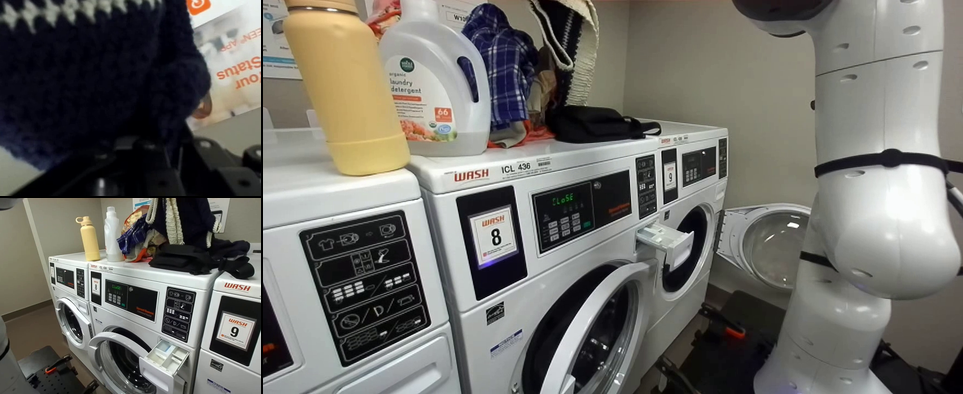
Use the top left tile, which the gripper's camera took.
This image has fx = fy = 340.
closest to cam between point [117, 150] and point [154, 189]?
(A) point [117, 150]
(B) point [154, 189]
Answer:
(B) point [154, 189]
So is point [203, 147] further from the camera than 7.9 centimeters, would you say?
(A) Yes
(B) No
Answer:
(A) Yes
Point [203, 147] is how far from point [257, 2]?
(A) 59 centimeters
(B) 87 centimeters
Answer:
(A) 59 centimeters
